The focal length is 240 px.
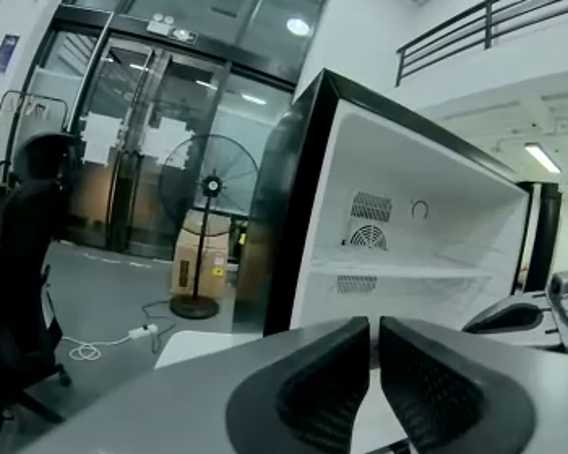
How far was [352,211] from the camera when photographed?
45.3cm

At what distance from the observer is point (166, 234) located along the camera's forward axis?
3238 millimetres

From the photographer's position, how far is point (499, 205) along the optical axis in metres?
0.336

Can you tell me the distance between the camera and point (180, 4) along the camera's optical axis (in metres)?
2.667

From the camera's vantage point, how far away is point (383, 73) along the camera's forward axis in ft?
9.975

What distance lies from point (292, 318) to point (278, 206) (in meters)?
0.103

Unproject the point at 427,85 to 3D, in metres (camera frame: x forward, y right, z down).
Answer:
(2.198, 1.575, -1.666)

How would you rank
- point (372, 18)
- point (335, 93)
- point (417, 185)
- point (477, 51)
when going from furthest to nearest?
point (372, 18) → point (477, 51) → point (417, 185) → point (335, 93)

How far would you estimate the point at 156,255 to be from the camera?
3268mm

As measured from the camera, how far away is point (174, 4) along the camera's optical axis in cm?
265.3

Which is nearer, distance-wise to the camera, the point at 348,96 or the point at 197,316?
the point at 348,96

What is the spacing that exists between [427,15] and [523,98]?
251.6 cm

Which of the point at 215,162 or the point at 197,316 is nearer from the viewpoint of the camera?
the point at 197,316

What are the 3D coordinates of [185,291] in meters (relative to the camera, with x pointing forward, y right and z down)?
(2.511, -0.978, 0.629)

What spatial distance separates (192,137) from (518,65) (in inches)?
139.72

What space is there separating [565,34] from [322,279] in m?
2.465

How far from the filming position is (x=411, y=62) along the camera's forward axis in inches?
103.96

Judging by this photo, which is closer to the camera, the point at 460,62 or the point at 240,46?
the point at 460,62

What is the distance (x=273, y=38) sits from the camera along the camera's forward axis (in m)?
2.975

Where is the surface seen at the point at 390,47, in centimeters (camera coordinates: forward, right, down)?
(295.2, 147.7, -281.7)

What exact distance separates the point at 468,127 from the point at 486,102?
122.1 cm

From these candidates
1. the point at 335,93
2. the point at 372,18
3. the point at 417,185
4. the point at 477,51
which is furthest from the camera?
the point at 372,18

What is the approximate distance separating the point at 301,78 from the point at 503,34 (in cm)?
253.5
